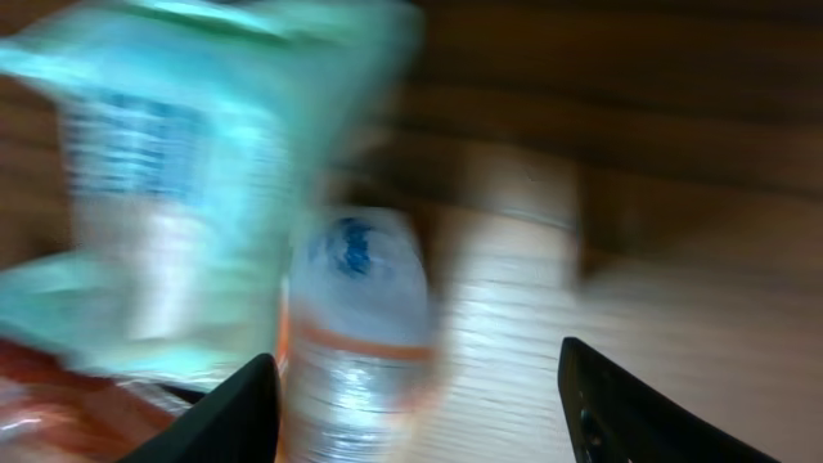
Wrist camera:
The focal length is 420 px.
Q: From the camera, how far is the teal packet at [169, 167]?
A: roughly 109 mm
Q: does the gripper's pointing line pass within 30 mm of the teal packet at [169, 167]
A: no
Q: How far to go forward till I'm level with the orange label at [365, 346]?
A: roughly 7 mm
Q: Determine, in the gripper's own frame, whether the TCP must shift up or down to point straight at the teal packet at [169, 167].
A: up
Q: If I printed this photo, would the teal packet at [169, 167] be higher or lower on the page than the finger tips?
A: higher
